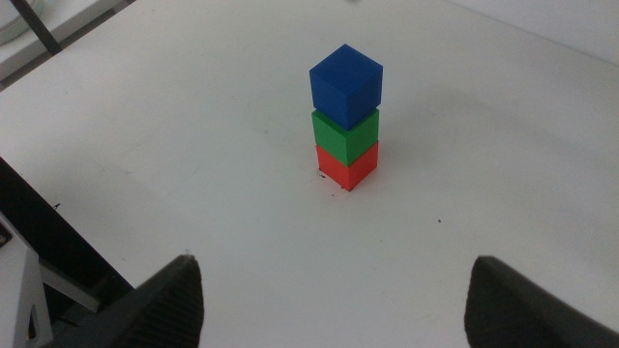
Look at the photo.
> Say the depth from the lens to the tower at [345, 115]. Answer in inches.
15.9
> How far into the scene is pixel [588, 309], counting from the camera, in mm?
413
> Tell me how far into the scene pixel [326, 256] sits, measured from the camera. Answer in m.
0.466
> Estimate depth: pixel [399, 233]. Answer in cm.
47.2
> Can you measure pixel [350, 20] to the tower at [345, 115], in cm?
31.1
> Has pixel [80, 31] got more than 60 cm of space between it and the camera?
Yes
